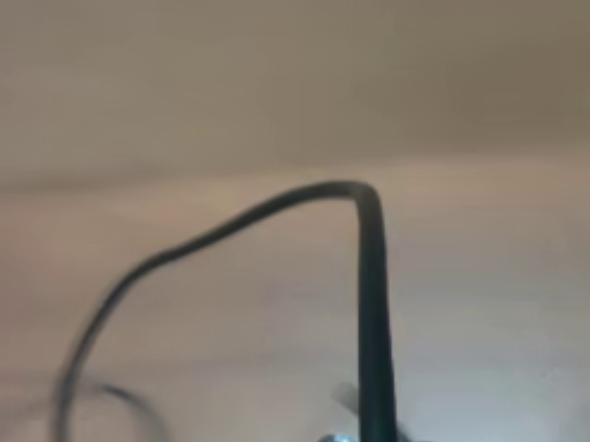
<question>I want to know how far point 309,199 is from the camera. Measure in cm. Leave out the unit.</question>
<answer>60.7</answer>
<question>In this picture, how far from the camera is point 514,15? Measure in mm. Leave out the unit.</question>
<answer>489</answer>
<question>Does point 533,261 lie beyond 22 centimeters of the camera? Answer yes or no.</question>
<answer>yes</answer>
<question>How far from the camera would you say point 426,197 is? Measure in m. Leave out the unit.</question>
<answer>0.585</answer>
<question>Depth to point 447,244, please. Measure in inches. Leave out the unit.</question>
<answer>22.1</answer>
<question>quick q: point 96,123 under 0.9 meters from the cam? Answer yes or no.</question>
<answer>yes</answer>
